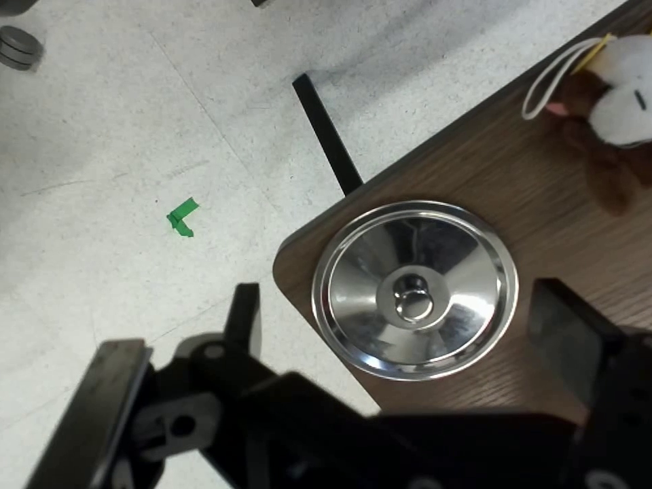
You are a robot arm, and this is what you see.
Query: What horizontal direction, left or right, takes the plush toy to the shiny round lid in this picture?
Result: left
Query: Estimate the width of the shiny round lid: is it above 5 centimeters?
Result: Yep.
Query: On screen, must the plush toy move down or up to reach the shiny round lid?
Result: down
